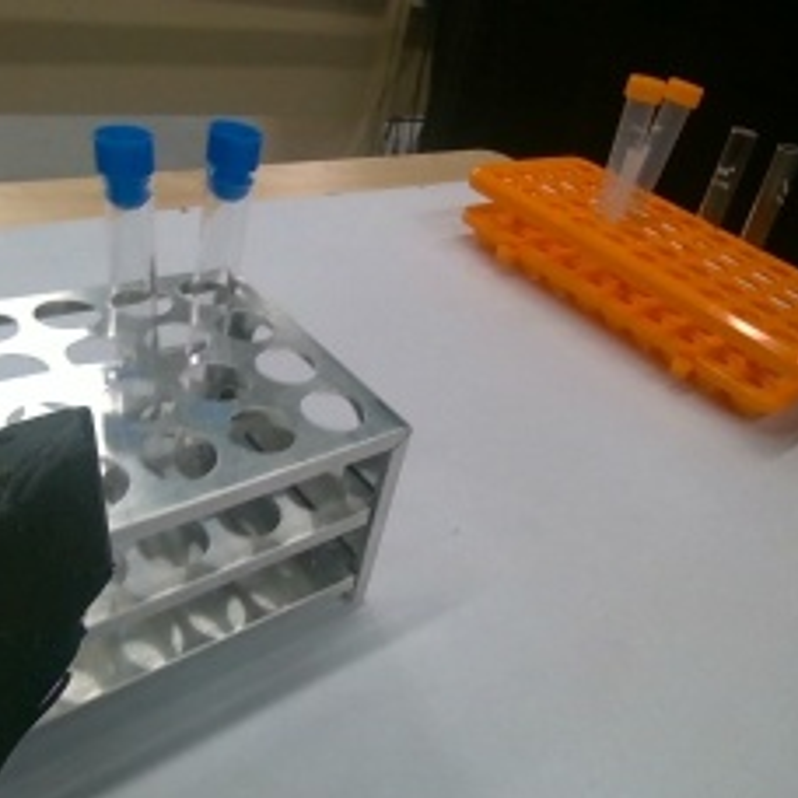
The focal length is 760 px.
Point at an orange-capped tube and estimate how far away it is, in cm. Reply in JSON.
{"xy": [642, 85], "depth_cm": 42.4}
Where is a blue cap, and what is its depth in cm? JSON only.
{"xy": [124, 141], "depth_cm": 20.5}
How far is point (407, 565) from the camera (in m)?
0.276
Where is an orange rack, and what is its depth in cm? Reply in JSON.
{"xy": [750, 330], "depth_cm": 38.8}
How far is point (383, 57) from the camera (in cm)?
183.3
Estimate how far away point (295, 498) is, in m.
0.227
